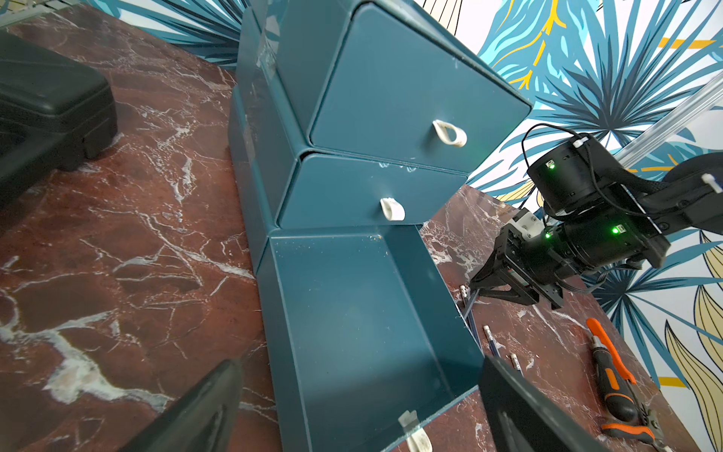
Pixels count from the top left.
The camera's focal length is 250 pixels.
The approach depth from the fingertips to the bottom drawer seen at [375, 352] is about 4.5in.
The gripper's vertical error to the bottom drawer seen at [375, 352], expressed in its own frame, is 5.4in down.
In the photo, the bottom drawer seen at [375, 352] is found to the right of the gripper.
